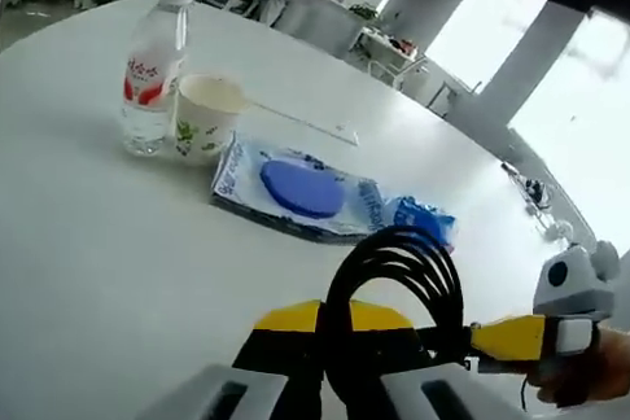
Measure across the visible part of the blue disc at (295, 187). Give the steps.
Real size ≈ 10.6 cm
Edges: (260, 177), (344, 201)
Size in the image = √((344 - 260)² + (201 - 177)²) = 87 px
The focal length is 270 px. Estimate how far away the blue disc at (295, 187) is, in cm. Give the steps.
Depth = focal length · real size / size in the image = 270 · 10.6 / 87 = 32.9 cm
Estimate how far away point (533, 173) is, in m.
2.001
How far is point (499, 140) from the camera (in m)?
2.405
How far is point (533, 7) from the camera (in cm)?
215.6
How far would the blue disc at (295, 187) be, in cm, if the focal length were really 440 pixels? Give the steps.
Depth = focal length · real size / size in the image = 440 · 10.6 / 87 = 53.6 cm
